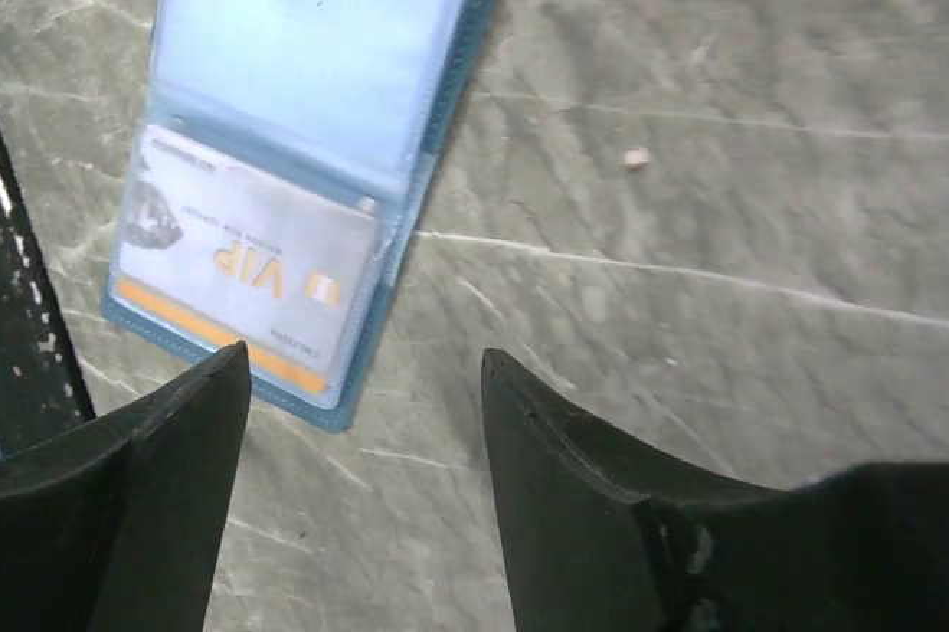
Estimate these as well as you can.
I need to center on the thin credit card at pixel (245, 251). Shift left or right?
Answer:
left
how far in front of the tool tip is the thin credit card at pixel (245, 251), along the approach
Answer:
roughly 0.059 m
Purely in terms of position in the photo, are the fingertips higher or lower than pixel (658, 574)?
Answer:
higher
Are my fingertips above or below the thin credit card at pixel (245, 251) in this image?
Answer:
below
